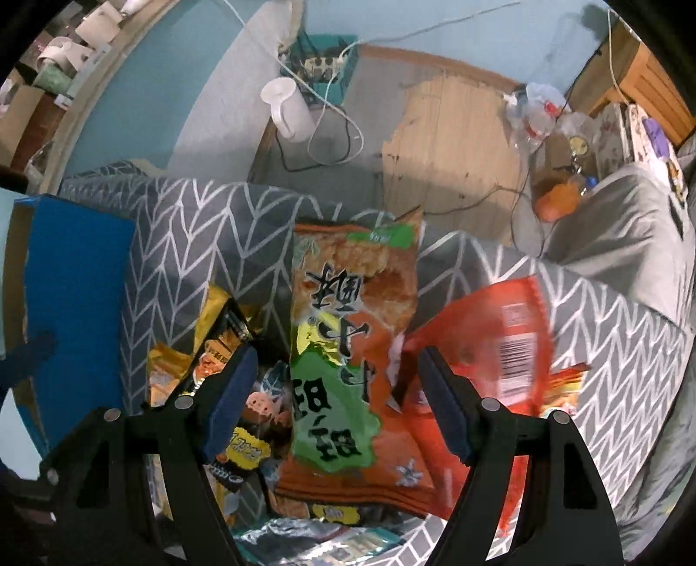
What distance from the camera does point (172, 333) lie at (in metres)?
0.19

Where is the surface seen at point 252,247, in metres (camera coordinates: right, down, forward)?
(-0.058, -0.024, 0.178)

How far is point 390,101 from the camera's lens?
0.87 metres

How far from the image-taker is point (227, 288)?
0.593ft

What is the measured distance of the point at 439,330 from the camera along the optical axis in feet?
0.38

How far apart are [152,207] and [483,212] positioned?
92.1 centimetres

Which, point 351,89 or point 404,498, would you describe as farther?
point 351,89

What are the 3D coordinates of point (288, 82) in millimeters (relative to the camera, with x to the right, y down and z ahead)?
(-152, -637, 671)

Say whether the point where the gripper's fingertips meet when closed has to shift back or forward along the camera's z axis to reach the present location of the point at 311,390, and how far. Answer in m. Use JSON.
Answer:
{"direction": "back", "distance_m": 0.024}

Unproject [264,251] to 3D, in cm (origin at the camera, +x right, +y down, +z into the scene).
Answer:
(-4.8, -2.1, 17.7)

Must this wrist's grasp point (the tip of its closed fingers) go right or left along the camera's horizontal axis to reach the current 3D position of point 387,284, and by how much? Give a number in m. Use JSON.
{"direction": "right", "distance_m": 0.022}

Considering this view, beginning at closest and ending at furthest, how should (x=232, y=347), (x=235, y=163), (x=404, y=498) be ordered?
(x=404, y=498), (x=232, y=347), (x=235, y=163)

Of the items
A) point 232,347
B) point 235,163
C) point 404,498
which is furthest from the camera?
point 235,163

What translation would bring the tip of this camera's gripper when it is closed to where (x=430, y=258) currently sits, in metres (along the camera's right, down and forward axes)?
(0.057, -0.051, 0.028)

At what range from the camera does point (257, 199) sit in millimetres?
178

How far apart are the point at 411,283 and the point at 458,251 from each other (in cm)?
5.3

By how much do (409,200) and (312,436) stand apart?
0.87 metres

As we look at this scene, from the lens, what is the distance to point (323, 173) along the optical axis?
2.961 ft

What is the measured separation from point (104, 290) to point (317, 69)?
107.4cm

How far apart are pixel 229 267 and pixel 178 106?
61.6 centimetres

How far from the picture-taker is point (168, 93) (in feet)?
1.41

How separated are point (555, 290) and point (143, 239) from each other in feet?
1.11

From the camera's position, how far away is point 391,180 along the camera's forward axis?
865 mm

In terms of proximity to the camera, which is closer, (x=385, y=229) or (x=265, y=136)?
(x=385, y=229)

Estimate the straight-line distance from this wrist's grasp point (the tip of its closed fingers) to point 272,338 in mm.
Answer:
62

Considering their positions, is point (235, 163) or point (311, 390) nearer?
point (311, 390)

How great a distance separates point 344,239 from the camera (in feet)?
0.41
